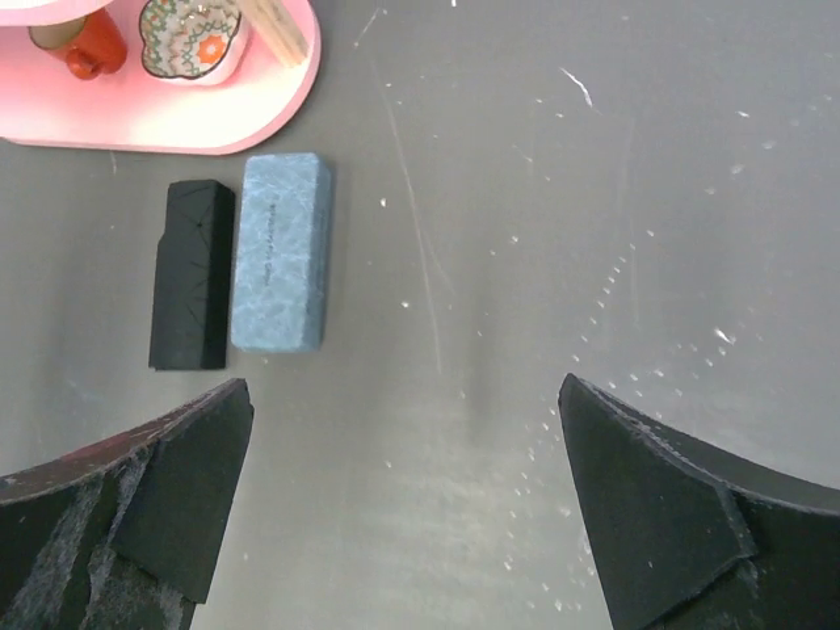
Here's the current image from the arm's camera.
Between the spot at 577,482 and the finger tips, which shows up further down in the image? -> In the image, the spot at 577,482 appears further down.
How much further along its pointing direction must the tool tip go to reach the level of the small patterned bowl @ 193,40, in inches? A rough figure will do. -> Along where the gripper points, the separation between its tips and the small patterned bowl @ 193,40 is 14in.
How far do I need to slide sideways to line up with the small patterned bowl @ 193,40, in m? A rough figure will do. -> Taken left-right from the claw, the small patterned bowl @ 193,40 is located 0.18m left.
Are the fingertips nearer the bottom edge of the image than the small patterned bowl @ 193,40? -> Yes.
